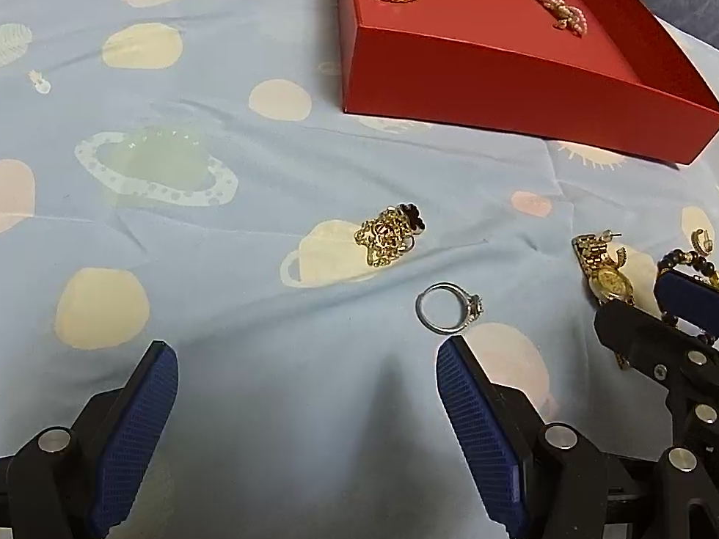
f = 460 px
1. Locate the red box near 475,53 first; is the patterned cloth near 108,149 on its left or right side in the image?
left
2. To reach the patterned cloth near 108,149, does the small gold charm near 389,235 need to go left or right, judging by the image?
left
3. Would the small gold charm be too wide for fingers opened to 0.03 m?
nope
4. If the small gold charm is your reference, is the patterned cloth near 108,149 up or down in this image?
up
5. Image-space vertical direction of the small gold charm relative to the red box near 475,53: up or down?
down
